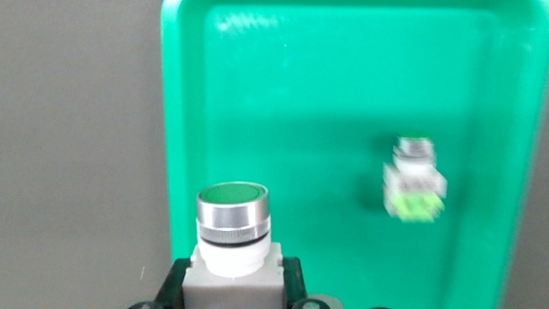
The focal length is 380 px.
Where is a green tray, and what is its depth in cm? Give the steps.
Pixel: (299, 65)
Opposite edges: (164, 95), (529, 174)
Apparent size = √((529 - 164)² + (174 - 95)²) = 373 px
Physical size ≈ 26.6 cm
Depth = focal length × physical size / apparent size = 380 × 26.6 / 373 = 27.1 cm
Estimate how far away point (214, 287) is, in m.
0.14
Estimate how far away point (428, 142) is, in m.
0.27
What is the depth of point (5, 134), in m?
0.32
